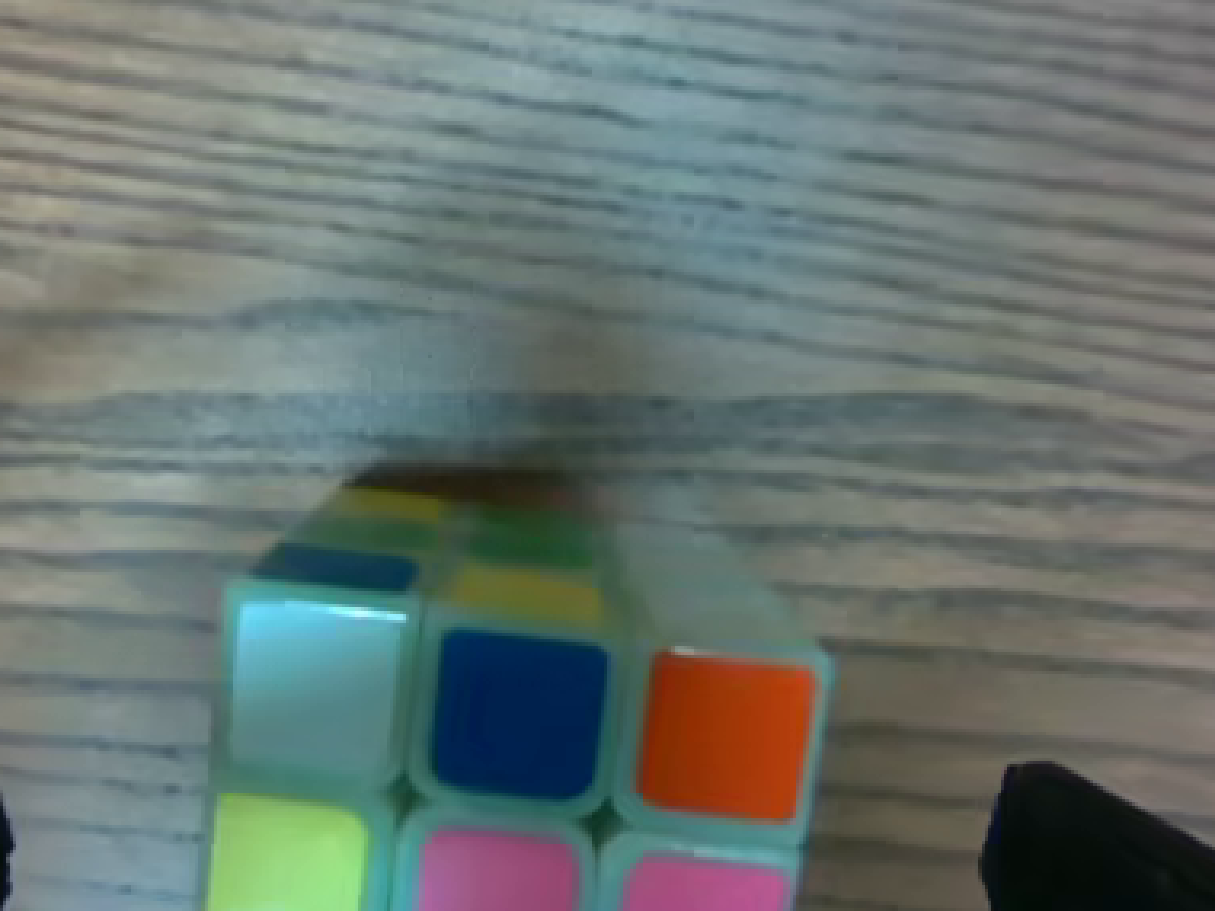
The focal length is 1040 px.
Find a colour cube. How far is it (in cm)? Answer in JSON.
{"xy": [522, 720], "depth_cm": 9.5}
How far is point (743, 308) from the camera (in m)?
0.146
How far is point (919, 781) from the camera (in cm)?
15.3
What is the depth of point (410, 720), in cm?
9.6
